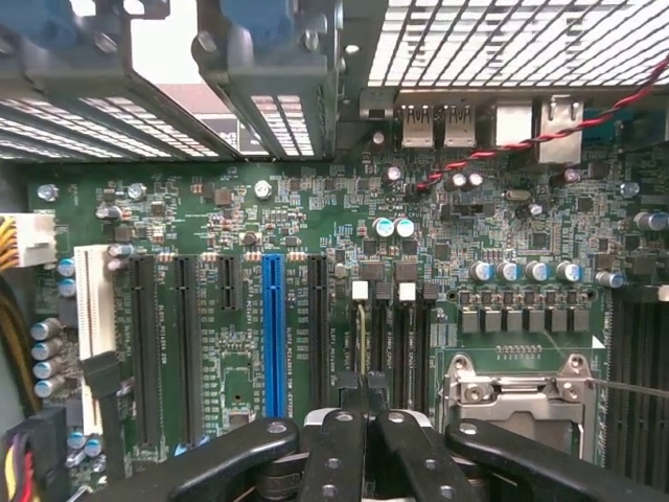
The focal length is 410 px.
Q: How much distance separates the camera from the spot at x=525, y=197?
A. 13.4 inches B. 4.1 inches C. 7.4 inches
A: C
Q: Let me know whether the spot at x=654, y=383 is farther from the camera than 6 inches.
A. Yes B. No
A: A
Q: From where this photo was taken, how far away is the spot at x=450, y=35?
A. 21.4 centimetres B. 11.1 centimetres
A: B
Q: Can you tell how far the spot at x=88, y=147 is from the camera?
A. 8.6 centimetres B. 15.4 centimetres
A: B
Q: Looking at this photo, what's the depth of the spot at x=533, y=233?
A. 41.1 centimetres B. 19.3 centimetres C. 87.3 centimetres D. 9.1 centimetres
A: B
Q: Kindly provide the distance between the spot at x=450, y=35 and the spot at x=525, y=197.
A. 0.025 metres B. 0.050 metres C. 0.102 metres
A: C
